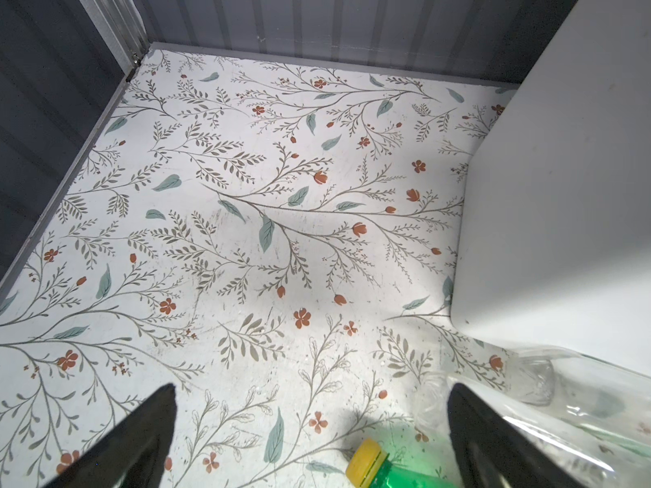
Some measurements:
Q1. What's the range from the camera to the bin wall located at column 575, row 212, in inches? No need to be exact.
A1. 6 in or so.

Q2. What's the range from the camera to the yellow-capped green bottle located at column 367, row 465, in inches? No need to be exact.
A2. 7 in or so.

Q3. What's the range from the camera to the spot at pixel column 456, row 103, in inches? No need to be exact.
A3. 15 in or so.

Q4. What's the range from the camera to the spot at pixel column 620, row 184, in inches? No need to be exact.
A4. 5 in or so.

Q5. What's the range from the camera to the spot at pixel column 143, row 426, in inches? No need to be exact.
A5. 3 in or so.

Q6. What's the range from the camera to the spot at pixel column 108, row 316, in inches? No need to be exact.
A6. 10 in or so.

